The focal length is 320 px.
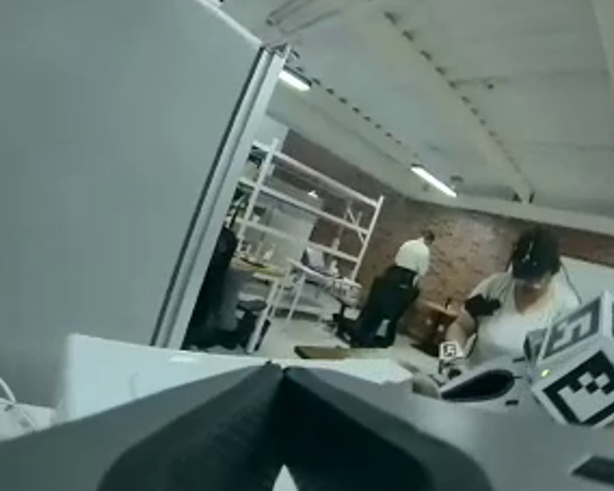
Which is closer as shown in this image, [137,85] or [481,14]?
[137,85]

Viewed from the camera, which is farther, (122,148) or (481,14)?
(481,14)

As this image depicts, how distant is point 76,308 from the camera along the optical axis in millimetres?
618

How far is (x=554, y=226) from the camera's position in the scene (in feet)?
16.83

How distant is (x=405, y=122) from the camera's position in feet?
15.98

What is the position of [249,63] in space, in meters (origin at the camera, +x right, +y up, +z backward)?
(-0.139, 0.452, -0.723)

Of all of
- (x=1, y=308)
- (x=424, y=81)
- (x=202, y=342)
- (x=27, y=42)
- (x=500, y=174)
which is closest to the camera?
(x=27, y=42)

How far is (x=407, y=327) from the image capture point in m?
6.40

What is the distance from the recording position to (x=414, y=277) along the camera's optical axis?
363.6 cm

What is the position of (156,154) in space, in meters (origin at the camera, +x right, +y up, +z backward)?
(-0.327, 0.194, -0.643)

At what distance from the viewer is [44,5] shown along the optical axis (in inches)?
15.11

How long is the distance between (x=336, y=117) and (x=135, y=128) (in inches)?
199.39

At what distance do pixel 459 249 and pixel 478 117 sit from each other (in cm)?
277.6

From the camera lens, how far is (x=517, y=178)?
5109 mm

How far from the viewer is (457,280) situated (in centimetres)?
593.3

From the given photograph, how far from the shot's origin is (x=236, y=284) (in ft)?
6.87

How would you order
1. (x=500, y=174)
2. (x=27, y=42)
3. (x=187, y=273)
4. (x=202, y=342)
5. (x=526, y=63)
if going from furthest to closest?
(x=500, y=174), (x=526, y=63), (x=202, y=342), (x=187, y=273), (x=27, y=42)

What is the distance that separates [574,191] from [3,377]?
690.9 centimetres

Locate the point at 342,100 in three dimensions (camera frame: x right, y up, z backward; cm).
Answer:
(60.7, 234.1, -494.4)

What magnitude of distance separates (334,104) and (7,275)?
5.22 m

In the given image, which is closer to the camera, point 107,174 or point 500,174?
point 107,174

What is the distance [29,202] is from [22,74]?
0.24m

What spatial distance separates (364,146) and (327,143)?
736mm
